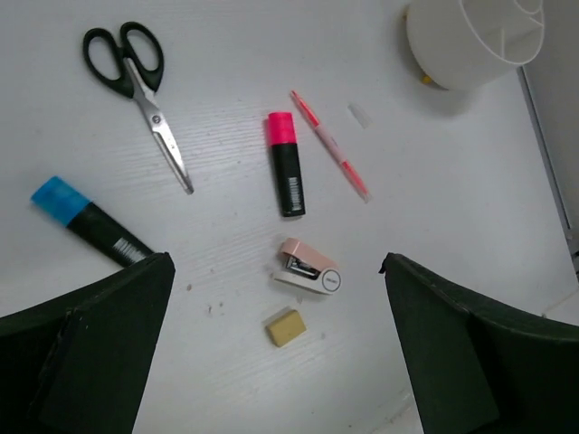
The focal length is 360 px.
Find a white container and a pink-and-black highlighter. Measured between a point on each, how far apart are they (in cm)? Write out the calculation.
White container: at (467, 42), depth ≈ 37.9 cm
Pink-and-black highlighter: at (280, 121), depth ≈ 34.9 cm
Offset across the image ≈ 22.2 cm
Depth offset = 37.9 - 34.9 = 3.0 cm
Total distance = √(offset across the image² + depth offset²) = √(22.2² + 3.0²) = 22.4 cm
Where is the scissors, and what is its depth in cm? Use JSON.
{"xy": [137, 83], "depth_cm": 30.7}
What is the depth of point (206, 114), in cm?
33.5
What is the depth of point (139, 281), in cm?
11.8
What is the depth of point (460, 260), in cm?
45.3
